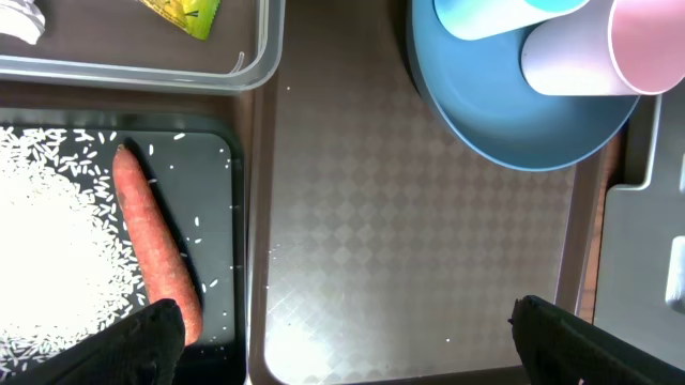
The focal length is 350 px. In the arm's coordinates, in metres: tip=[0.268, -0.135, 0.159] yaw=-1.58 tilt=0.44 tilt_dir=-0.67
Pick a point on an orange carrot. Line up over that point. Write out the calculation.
Orange carrot: at (163, 267)
Spot straight below the gripper: (281, 213)
Error right in the image ≈ -0.075 m
Error up in the image ≈ -0.029 m
Image right, in the arm's axes = (cos(yaw), sin(yaw)) = (cos(-1.58), sin(-1.58)) = (-0.009, -1.000)
Image up, in the arm's axes = (-sin(yaw), cos(yaw)) = (1.000, -0.009)
Move = error right × image right + error up × image up = -0.075 × (-0.009, -1.000) + (-0.029) × (1.000, -0.009) = (-0.028, 0.075) m
Target = tip + move = (0.268, -0.135) + (-0.028, 0.075) = (0.240, -0.060) m
Length of the move = √((-0.028)² + 0.075²) = 0.080 m
Already lined up (within 0.02 m)? 0.080 ≥ 0.02, so no
